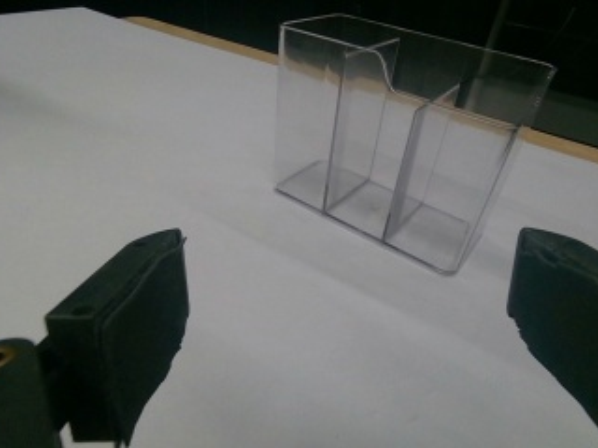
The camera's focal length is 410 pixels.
- With the gripper opened to 22 cm, will the organizer fit between the fingers? Answer in JSON.
- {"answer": true}
- What's the camera's distance to the organizer, in cm? Answer in JSON.
- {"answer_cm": 18.6}
